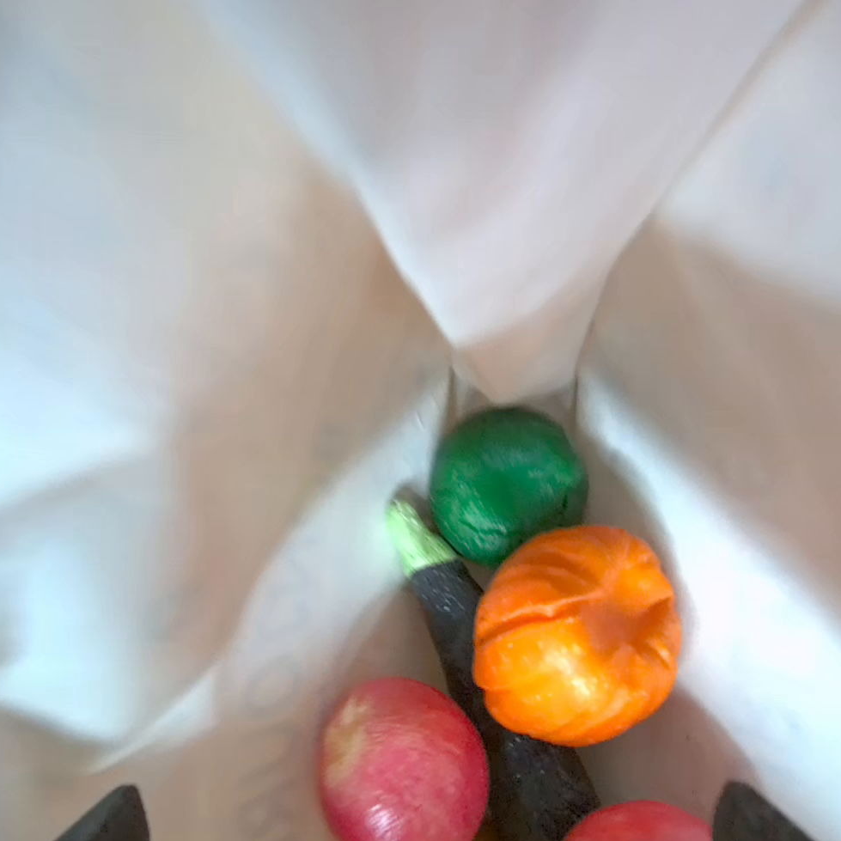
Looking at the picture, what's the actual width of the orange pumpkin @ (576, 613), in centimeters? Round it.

7

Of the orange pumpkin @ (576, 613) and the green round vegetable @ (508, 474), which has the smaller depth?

orange pumpkin

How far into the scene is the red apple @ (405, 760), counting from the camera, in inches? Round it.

8

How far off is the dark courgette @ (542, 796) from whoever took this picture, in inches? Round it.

8

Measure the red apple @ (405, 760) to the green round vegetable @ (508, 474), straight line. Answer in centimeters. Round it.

11

